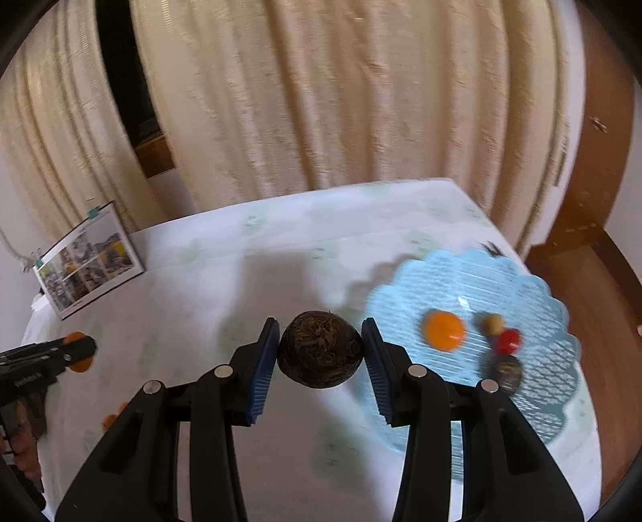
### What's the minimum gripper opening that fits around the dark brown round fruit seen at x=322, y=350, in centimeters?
About 4 centimeters across.

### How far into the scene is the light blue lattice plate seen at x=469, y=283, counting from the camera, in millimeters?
Roughly 222 millimeters from the viewpoint.

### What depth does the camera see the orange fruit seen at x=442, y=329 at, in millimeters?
Close to 193 millimeters.

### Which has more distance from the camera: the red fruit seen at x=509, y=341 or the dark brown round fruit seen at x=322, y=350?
The red fruit is farther.

